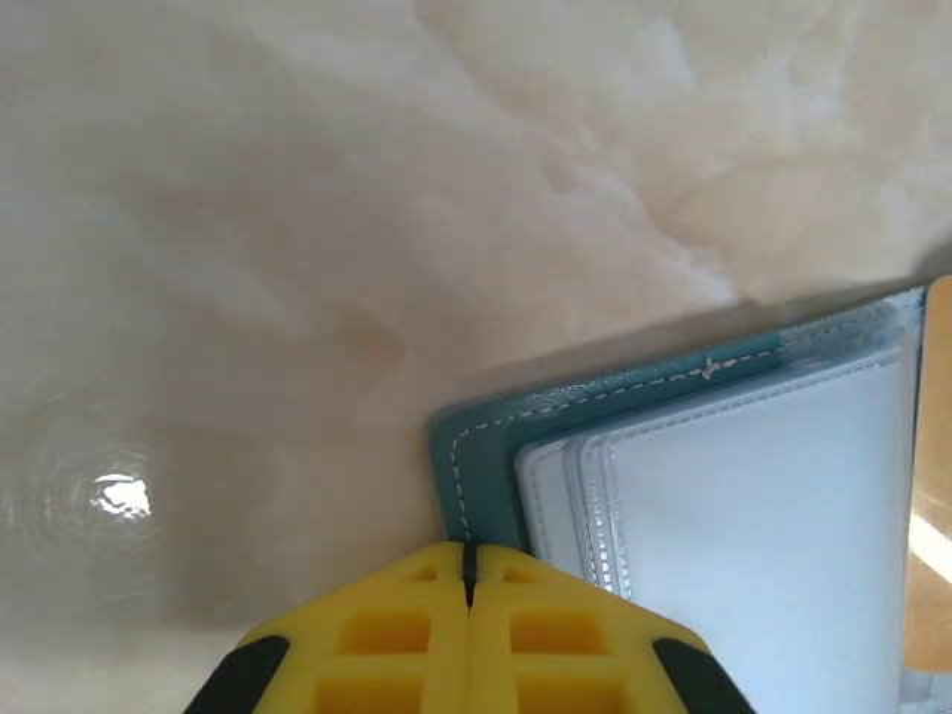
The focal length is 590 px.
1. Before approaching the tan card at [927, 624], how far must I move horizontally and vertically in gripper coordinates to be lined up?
Shift 9.1 centimeters to the right and 2.6 centimeters down.
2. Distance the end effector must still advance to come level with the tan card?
Around 1.2 centimeters to go.
